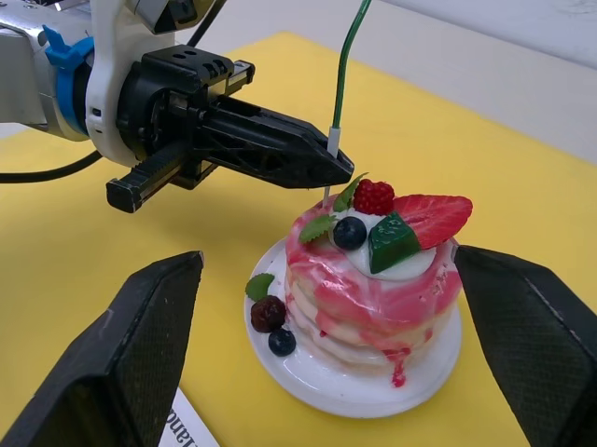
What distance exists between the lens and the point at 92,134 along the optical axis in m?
0.167

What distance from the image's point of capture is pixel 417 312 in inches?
6.12

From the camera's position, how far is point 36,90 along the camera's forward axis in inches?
6.95

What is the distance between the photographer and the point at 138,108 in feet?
0.522

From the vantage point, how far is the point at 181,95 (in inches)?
6.22

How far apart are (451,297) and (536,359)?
0.321 feet

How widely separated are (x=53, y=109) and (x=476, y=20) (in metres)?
0.653

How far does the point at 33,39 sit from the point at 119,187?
8.8 cm

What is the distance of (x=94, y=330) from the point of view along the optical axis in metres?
0.063

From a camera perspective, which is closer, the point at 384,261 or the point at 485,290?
the point at 485,290

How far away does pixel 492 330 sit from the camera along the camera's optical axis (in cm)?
8.4

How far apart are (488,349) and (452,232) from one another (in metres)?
0.083

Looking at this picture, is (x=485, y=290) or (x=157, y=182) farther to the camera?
(x=157, y=182)

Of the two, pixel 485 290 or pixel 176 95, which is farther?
pixel 176 95

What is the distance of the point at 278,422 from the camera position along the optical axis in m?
0.187

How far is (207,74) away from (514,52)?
582 mm

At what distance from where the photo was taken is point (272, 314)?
0.197m

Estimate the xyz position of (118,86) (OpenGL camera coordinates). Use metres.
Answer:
(-0.078, 0.060, -0.159)

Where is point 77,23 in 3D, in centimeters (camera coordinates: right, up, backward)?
(-10.5, 9.5, -17.2)

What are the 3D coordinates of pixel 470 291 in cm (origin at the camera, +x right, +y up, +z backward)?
(4.5, -1.8, -9.5)

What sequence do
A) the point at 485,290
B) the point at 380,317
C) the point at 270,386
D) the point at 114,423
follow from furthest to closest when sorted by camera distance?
1. the point at 270,386
2. the point at 380,317
3. the point at 485,290
4. the point at 114,423

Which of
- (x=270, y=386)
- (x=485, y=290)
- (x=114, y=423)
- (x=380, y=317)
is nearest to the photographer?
(x=114, y=423)

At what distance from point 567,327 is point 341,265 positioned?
10.5 cm
